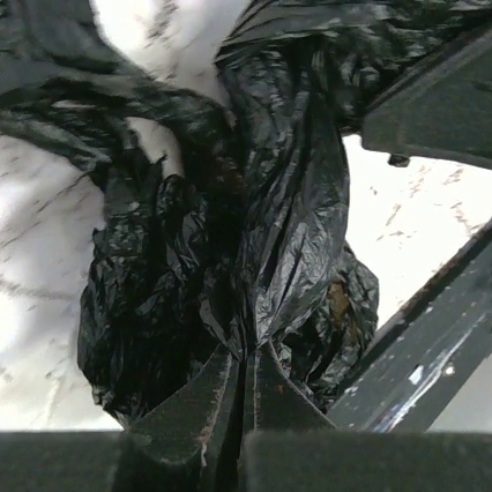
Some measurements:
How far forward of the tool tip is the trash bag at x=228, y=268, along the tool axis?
0.012m from the fingertips.
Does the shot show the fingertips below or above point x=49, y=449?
The fingertips appear above point x=49, y=449 in the shot.
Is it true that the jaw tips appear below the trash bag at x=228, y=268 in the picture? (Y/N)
Y.
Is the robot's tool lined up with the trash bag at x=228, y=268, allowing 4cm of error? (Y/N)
Y
